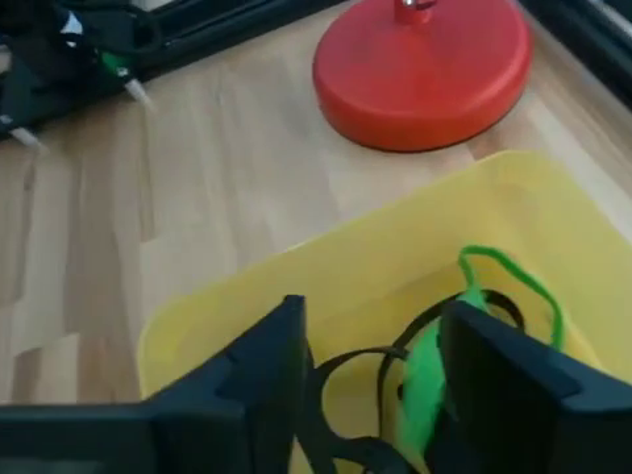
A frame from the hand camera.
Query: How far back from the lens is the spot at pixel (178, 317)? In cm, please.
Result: 18.0 cm
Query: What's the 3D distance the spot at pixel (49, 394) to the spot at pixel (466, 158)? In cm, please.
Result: 27.7 cm
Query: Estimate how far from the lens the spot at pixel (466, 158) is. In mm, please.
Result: 250 mm
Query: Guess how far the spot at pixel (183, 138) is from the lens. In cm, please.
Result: 32.9 cm
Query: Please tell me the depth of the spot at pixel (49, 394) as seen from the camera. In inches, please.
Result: 9.8 in
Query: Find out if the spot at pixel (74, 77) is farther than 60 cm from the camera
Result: nope
